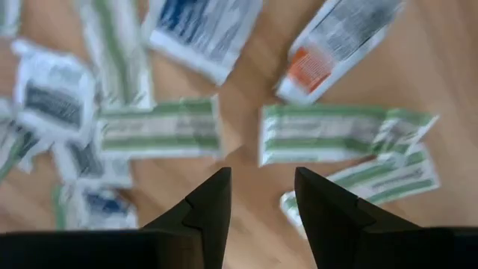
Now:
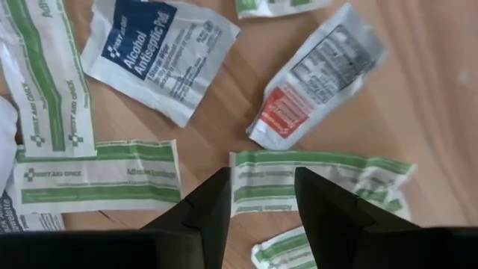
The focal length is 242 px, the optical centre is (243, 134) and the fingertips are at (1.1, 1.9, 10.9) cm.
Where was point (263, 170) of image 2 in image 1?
[289, 124]
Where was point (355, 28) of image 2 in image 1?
out of view
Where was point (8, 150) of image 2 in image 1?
[91, 107]
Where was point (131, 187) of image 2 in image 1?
[180, 138]
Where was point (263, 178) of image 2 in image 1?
[289, 131]
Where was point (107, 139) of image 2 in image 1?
[162, 97]
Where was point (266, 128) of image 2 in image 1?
[292, 84]
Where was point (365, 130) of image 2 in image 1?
[385, 83]
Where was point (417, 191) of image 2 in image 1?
[440, 143]
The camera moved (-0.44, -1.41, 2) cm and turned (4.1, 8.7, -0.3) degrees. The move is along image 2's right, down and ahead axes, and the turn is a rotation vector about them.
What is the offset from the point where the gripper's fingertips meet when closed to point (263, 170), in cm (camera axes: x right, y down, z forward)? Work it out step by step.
Match in image 1: (289, 124)
Lens distortion: small
Without the rotation = (289, 124) rotated by (-4.1, -8.7, 0.3) degrees = (252, 142)
Parallax in y = 142 − 170 = -28 px
Pixels from centre = 142 − 134 = 8 px
Depth = (focal length × move down − pixels from centre × move ahead) ÷ parallax = (242 × (-1.41) − 8 × 2) ÷ (-28) = (-341.22 − 16) ÷ (-28) = -357.22 ÷ (-28) = 12.8 cm
Right of the camera = (x − centre x) × depth ÷ focal length = (263 − 243) × 12.8 ÷ 242 = 1.1 cm
Down from the camera = (y − centre y) × depth ÷ focal length = (170 − 134) × 12.8 ÷ 242 = 1.9 cm
From the fingertips = (right, down, depth) − fingertips = (1.1, 1.9, 12.8) − (1.1, 1.9, 10.9) = (0.0, 0.0, 1.9) cm
Between the fingers? no
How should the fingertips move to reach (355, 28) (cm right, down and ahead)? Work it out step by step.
Match in image 1: out of view, so can't triangulate
Depth ≈ 9.3 cm
Right of the camera = (x − centre x) × depth ÷ focal length = (355 − 243) × 9.3 ÷ 242 = 4.3 cm
Down from the camera = (y − centre y) × depth ÷ focal length = (28 − 134) × 9.3 ÷ 242 = -4.1 cm
From the fingertips = (right, down, depth) − fingertips = (4.3, -4.1, 9.3) − (1.1, 1.9, 10.9) = (3.2, -6.0, -1.6) cm
Between the fingers? no
